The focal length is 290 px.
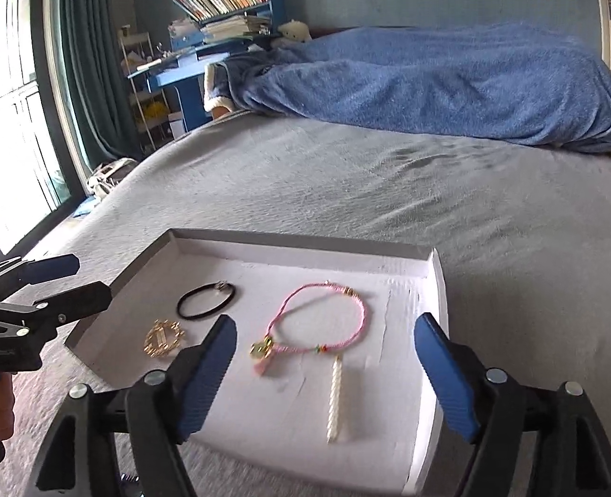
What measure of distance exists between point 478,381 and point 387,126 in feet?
2.552

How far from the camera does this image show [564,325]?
0.172 meters

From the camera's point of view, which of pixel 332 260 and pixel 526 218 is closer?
pixel 332 260

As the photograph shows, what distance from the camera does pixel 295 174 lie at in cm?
47.6

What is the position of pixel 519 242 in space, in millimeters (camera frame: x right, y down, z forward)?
(247, -6, 271)

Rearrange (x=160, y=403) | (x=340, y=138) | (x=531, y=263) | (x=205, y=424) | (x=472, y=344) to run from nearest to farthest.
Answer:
(x=160, y=403) → (x=205, y=424) → (x=472, y=344) → (x=531, y=263) → (x=340, y=138)

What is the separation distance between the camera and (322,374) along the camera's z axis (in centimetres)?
19.0

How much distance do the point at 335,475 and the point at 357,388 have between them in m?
0.062

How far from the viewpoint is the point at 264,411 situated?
17.1 centimetres

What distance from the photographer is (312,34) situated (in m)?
1.273

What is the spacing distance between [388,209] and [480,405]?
0.323 meters

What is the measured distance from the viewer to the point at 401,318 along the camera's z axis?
21.6cm

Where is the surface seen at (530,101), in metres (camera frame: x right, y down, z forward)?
(0.570, -0.378, 0.503)

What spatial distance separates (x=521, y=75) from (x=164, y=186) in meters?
0.937

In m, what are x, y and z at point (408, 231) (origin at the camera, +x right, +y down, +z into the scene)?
(0.118, -0.020, 0.320)

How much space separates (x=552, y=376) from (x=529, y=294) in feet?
0.302

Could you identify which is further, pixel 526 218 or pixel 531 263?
pixel 526 218

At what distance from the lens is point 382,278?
0.825ft

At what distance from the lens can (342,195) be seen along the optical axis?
0.401m

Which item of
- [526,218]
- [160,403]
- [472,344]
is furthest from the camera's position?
[526,218]

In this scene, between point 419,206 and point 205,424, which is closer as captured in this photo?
point 205,424

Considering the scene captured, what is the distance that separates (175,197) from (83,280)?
0.743 ft

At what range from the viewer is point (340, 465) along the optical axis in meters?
0.135
